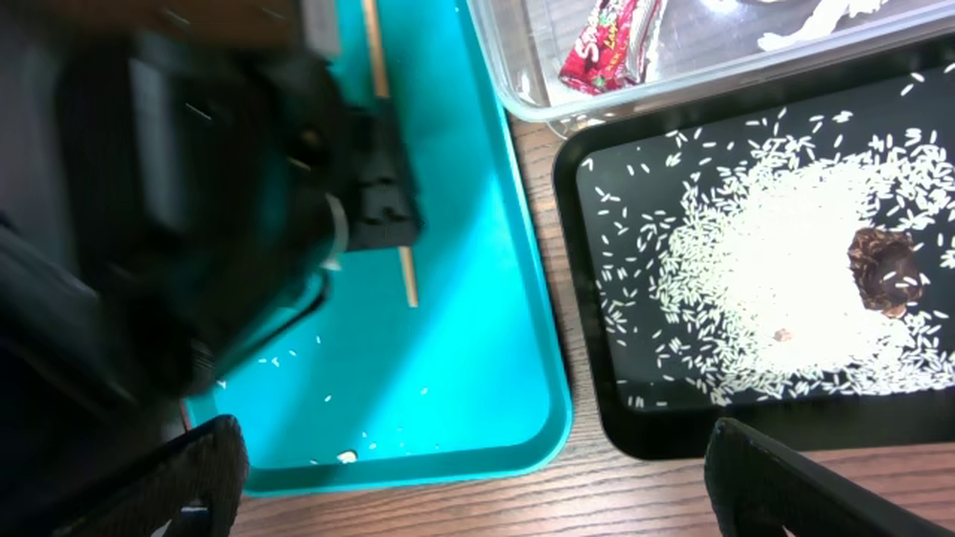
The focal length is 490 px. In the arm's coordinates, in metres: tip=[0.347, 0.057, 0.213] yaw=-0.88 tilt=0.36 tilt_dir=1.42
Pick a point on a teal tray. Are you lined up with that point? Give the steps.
Teal tray: at (493, 343)
Spot straight below the gripper: (558, 268)
Error right in the picture ~ -0.041 m
Error up in the picture ~ -0.052 m
Picture right, in the arm's axes = (cos(yaw), sin(yaw)) = (cos(-0.88), sin(-0.88)) = (0.637, -0.771)
Picture up, in the arm's axes = (-sin(yaw), cos(yaw)) = (0.771, 0.637)
Move = error right * picture right + error up * picture up = -0.041 * (0.637, -0.771) + (-0.052) * (0.771, 0.637) = (-0.066, -0.002) m
New position = tip + move = (0.347, 0.057) + (-0.066, -0.002) = (0.281, 0.055) m
Length of the move = sqrt((-0.066)**2 + (-0.002)**2) = 0.066 m
Lined up (within 0.02 m)? 0.066 >= 0.02, so no
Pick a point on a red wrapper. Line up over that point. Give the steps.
Red wrapper: at (612, 36)
Spot straight below the gripper: (558, 268)
Error right in the picture ~ 0.026 m
Error up in the picture ~ 0.130 m
Picture right, in the arm's axes = (cos(yaw), sin(yaw)) = (cos(-0.88), sin(-0.88)) = (0.637, -0.771)
Picture up, in the arm's axes = (-sin(yaw), cos(yaw)) = (0.771, 0.637)
Move = error right * picture right + error up * picture up = 0.026 * (0.637, -0.771) + 0.130 * (0.771, 0.637) = (0.117, 0.063) m
New position = tip + move = (0.347, 0.057) + (0.117, 0.063) = (0.464, 0.120) m
Length of the move = sqrt(0.117**2 + 0.063**2) = 0.133 m
Lined up before moving (within 0.02 m)? 0.133 >= 0.02, so no
